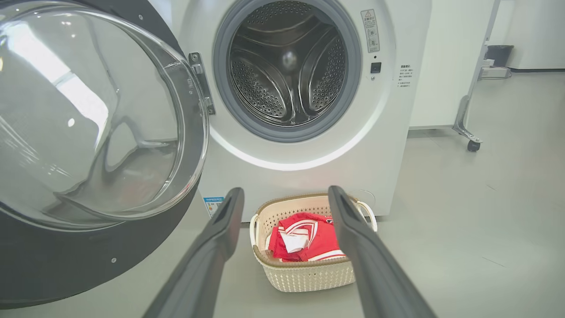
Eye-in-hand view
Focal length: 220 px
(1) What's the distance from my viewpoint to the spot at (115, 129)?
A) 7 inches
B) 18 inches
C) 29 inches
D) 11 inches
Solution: D
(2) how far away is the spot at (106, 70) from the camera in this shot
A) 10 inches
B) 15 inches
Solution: A
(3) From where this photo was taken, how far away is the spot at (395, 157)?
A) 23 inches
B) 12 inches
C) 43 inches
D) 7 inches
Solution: A
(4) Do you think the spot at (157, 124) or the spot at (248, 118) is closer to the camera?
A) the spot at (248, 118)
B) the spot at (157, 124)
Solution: B
